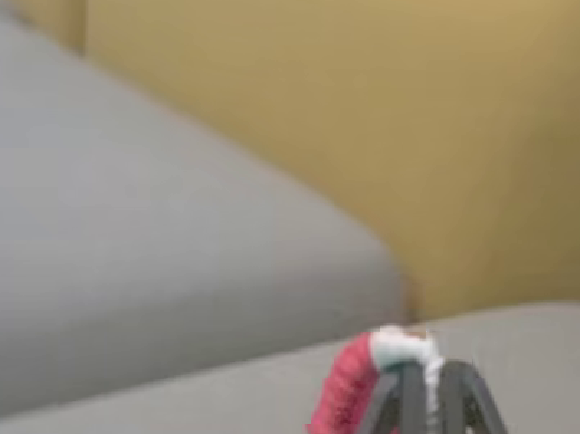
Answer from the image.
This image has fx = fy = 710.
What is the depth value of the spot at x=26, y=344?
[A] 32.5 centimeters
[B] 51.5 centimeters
[B] 51.5 centimeters
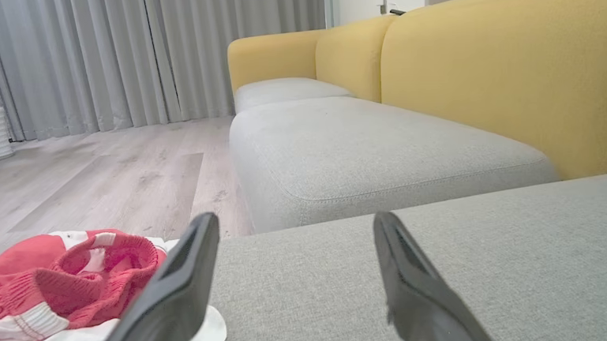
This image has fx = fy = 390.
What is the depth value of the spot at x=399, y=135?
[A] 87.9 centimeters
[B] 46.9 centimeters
[A] 87.9 centimeters
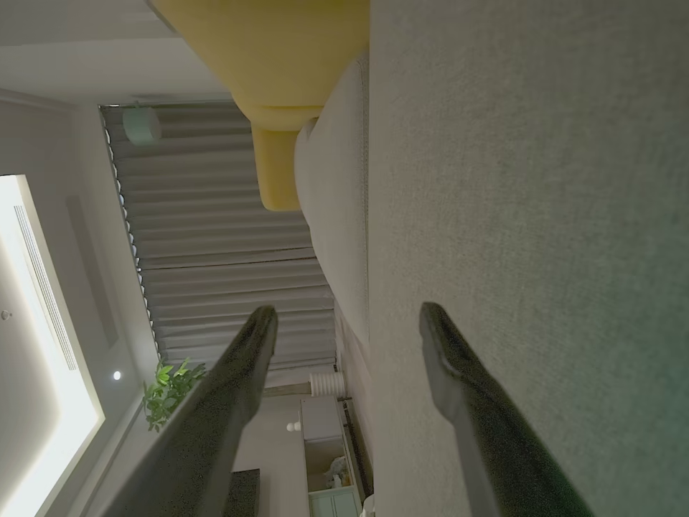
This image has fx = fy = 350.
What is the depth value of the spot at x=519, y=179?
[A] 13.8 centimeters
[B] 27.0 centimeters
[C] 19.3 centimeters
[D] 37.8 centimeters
[A] 13.8 centimeters
